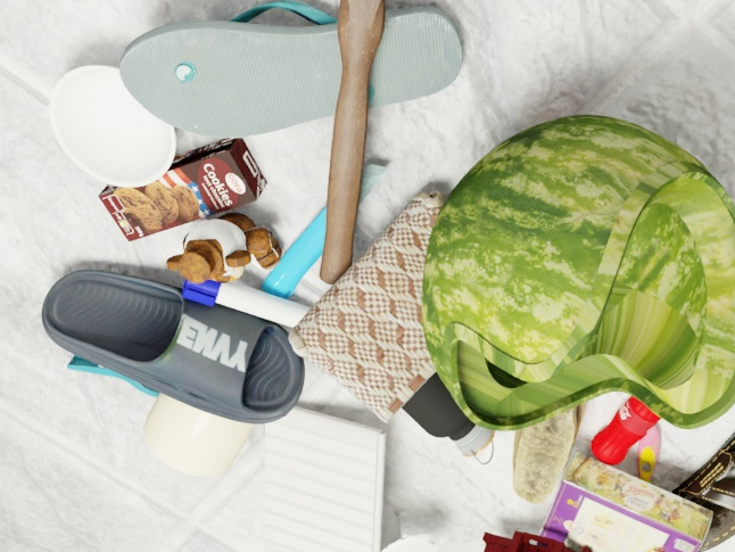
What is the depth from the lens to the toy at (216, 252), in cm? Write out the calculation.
Opposite edges: (167, 266), (273, 234)
Real size across the view: about 9.9 cm
Size in pixels = sqrt((273 - 167)^2 + (266 - 234)^2) = 111 px
Focal length: about 1040 px
Depth = focal length * real size / size in pixels = 1040 * 9.9 / 111 = 92.8 cm
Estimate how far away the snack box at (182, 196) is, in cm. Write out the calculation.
Opposite edges: (110, 215), (256, 162)
Real size across the view: about 13.9 cm
Size in pixels = sqrt((256 - 110)^2 + (215 - 162)^2) = 155 px
Depth = focal length * real size / size in pixels = 1040 * 13.9 / 155 = 93.3 cm
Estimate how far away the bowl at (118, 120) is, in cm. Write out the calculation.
Opposite edges: (60, 78), (156, 179)
Real size across the view: about 11.9 cm
Size in pixels = sqrt((156 - 60)^2 + (179 - 78)^2) = 139 px
Depth = focal length * real size / size in pixels = 1040 * 11.9 / 139 = 89.0 cm
